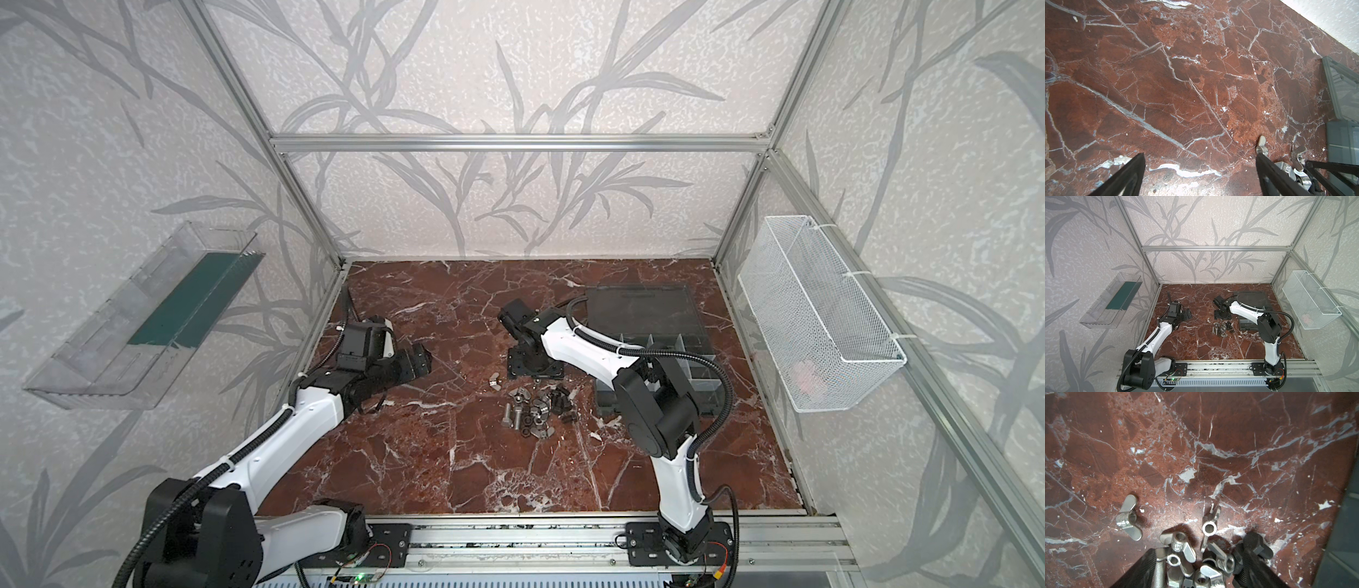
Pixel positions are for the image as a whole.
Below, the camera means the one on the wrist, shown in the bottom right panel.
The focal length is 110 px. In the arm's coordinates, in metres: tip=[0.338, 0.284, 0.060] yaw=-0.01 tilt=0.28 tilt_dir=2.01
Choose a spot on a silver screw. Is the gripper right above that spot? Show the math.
Silver screw: at (1160, 568)
Going straight down, the gripper lands at: (1202, 530)
Offset right in the picture ≈ -0.057 m
Offset up in the picture ≈ -0.060 m
Picture right, in the arm's axes = (cos(yaw), sin(yaw)) = (cos(-0.01), sin(-0.01)) = (1.000, -0.010)
Picture up, in the arm's axes = (-sin(yaw), cos(yaw)) = (0.010, 1.000)
Move = offset right · picture right + offset up · picture up = -0.057 · (1.000, -0.010) + (-0.060) · (0.010, 1.000) = (-0.058, -0.059) m
Target = tip + move = (0.338, 0.284) + (-0.058, -0.059) = (0.280, 0.225) m
Distance to move = √((-0.058)² + (-0.059)²) = 0.083 m
Lined up (within 0.02 m)? 0.083 ≥ 0.02, so no
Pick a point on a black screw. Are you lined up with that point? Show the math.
Black screw: at (1257, 544)
Going straight down, the gripper lands at: (1202, 530)
Offset right in the picture ≈ 0.060 m
Offset up in the picture ≈ -0.009 m
Picture right, in the arm's axes = (cos(yaw), sin(yaw)) = (cos(-0.01), sin(-0.01)) = (1.000, -0.010)
Picture up, in the arm's axes = (-sin(yaw), cos(yaw)) = (0.010, 1.000)
Move = offset right · picture right + offset up · picture up = 0.060 · (1.000, -0.010) + (-0.009) · (0.010, 1.000) = (0.060, -0.010) m
Target = tip + move = (0.338, 0.284) + (0.060, -0.010) = (0.398, 0.274) m
Distance to move = √(0.060² + (-0.010)²) = 0.061 m
Lined up (within 0.02 m)? 0.061 ≥ 0.02, so no
